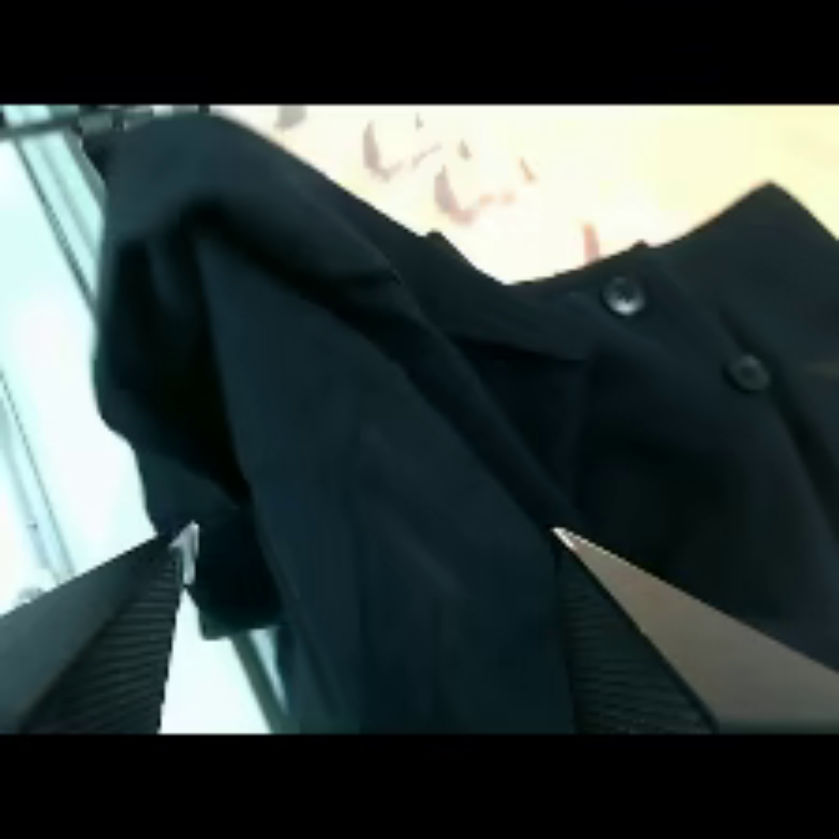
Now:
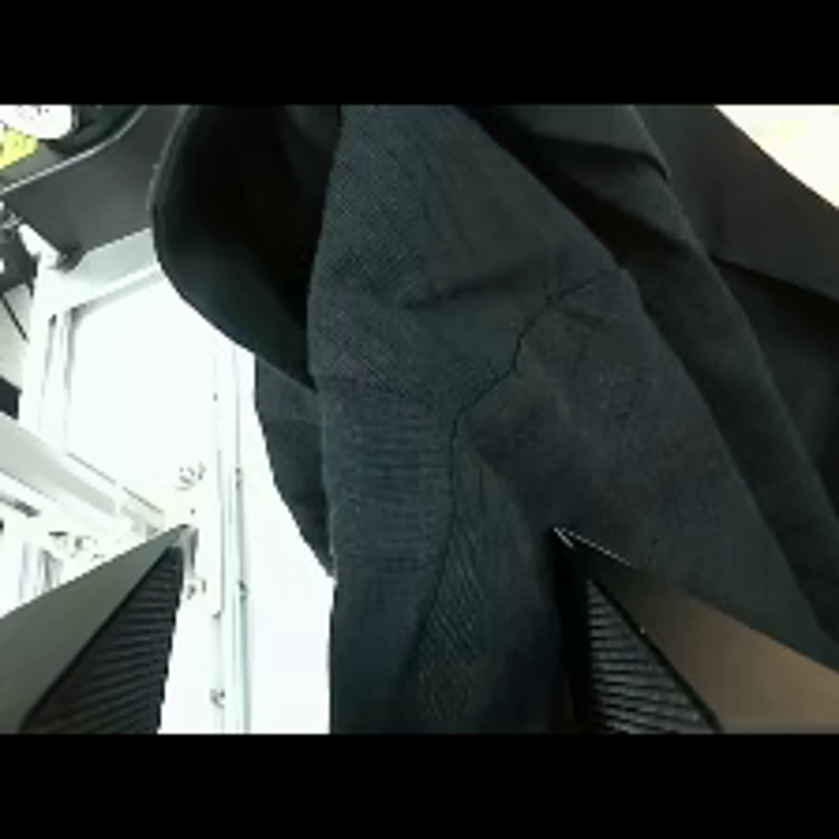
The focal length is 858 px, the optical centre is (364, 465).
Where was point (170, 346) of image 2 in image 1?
out of view
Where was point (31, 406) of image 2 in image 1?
out of view
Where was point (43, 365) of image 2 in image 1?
out of view
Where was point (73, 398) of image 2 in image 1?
out of view
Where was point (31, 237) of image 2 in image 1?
out of view
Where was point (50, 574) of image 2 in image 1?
out of view
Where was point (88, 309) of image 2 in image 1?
out of view
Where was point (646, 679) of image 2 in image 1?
on the gripper
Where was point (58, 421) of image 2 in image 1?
out of view
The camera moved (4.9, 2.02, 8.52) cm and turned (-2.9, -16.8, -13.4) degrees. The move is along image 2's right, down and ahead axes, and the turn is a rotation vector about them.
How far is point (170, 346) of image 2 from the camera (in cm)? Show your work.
In image 1: out of view, so can't triangulate
Depth ~ 59.2 cm
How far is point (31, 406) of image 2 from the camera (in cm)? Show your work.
In image 1: out of view, so can't triangulate
Depth ~ 63.0 cm
